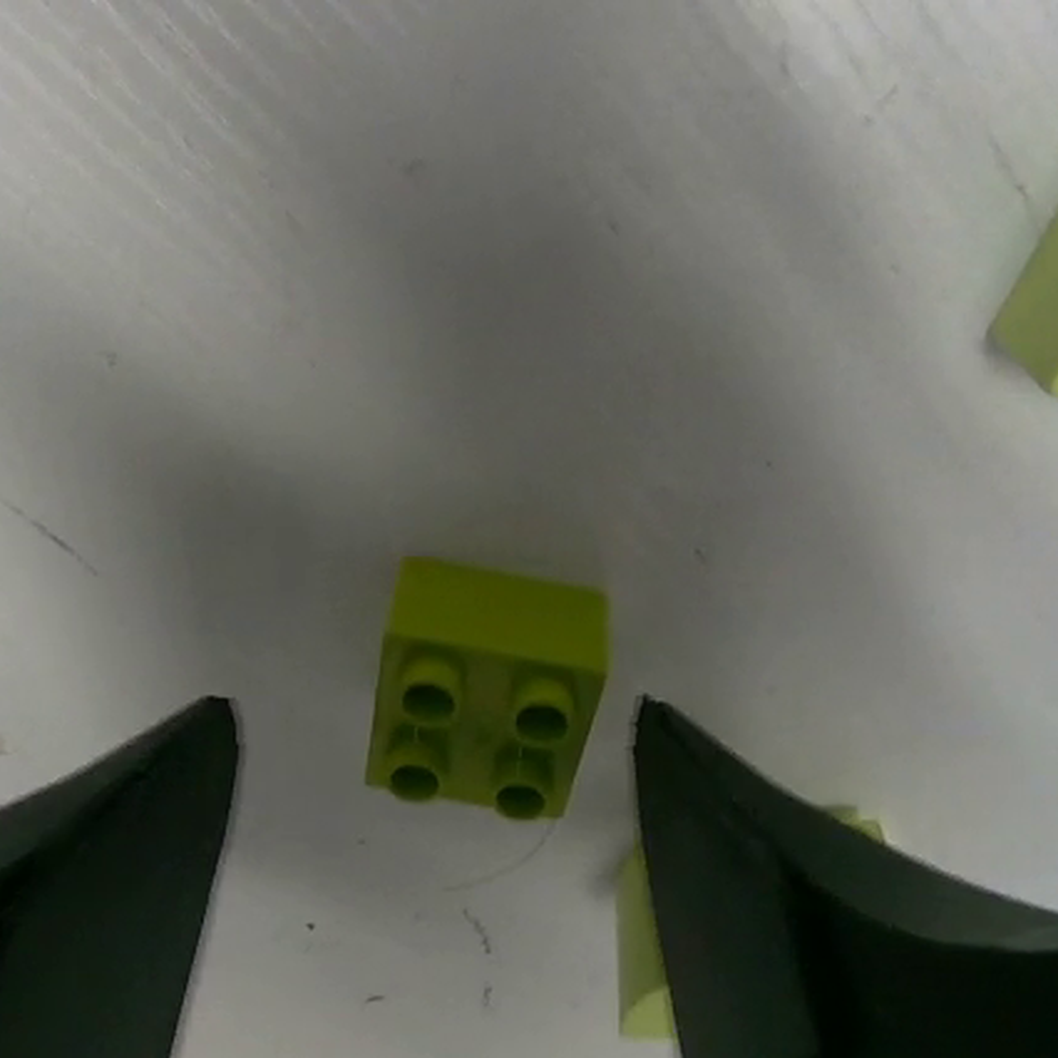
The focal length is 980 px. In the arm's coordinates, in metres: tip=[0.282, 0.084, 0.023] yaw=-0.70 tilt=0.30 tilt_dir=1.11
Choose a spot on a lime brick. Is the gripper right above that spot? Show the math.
Lime brick: pixel (492, 689)
Going straight down, the gripper lands at: (434, 719)
Error right in the image ~ 0.010 m
Error up in the image ~ 0.012 m
Image right, in the arm's axes = (cos(yaw), sin(yaw)) = (cos(-0.70), sin(-0.70)) = (0.765, -0.644)
Image up, in the arm's axes = (-sin(yaw), cos(yaw)) = (0.644, 0.765)
Move = error right * image right + error up * image up = 0.010 * (0.765, -0.644) + 0.012 * (0.644, 0.765) = (0.015, 0.003) m
Goal = tip + move = (0.282, 0.084) + (0.015, 0.003) = (0.297, 0.087) m
Length of the move = sqrt(0.015**2 + 0.003**2) = 0.015 m
Lined up (within 0.02 m)? 0.015 < 0.02, so yes
